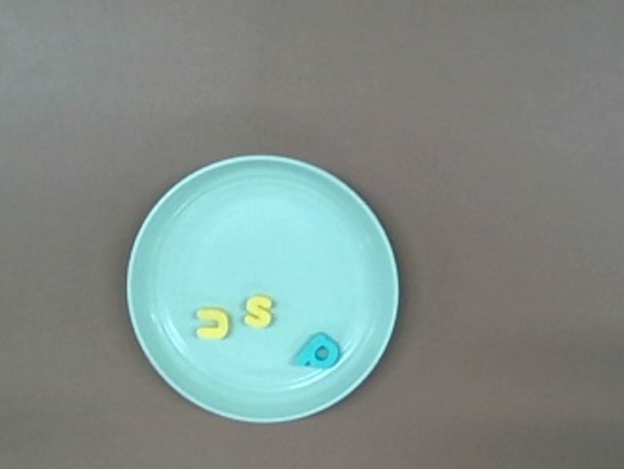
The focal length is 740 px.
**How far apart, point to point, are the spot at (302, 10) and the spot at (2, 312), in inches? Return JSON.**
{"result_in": 12.8}

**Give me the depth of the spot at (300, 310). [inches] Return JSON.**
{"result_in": 22.0}

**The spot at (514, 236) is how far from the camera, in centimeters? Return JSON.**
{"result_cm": 55.2}

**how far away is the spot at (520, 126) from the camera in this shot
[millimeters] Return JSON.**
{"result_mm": 543}

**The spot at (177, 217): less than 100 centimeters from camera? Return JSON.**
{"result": true}

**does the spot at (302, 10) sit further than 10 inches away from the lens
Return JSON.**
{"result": true}

